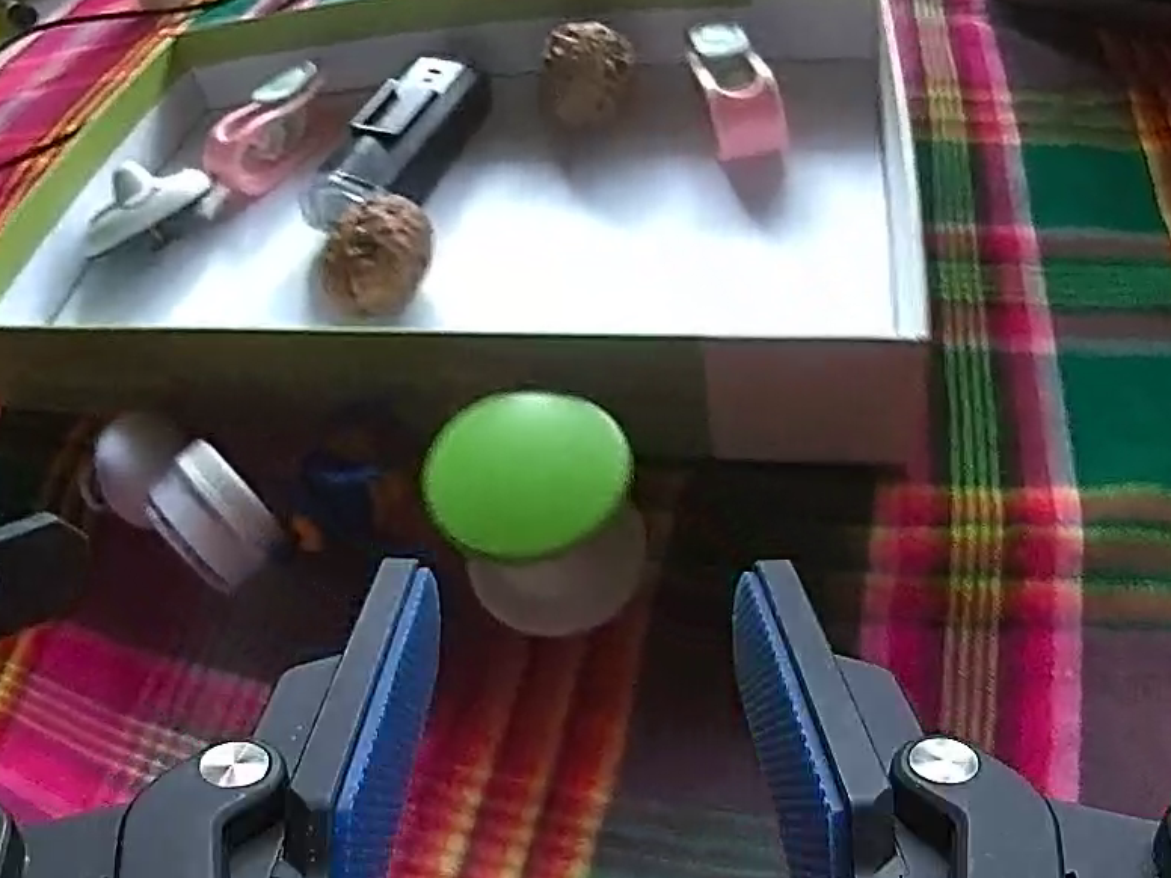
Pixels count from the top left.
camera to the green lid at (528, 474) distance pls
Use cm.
Its depth is about 14.7 centimeters.

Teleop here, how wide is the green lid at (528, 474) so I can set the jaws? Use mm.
Looks like 34 millimeters.

